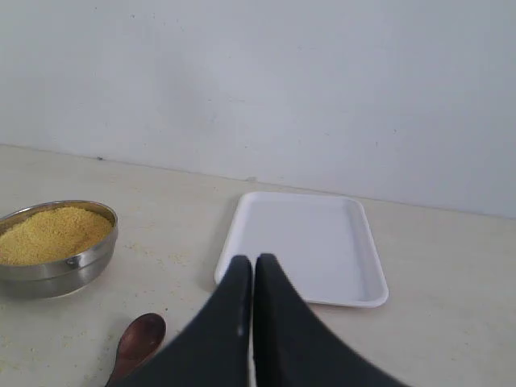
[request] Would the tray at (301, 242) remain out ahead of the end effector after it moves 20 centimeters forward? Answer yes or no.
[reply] Yes
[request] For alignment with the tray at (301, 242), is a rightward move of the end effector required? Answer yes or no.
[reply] Yes
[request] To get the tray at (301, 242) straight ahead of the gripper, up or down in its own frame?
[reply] Down
